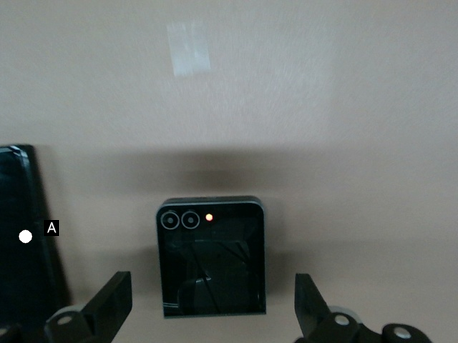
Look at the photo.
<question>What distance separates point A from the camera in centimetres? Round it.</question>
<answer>About 18 centimetres.</answer>
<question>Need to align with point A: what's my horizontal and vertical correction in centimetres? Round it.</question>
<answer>Left: 13 centimetres, up: 2 centimetres.</answer>
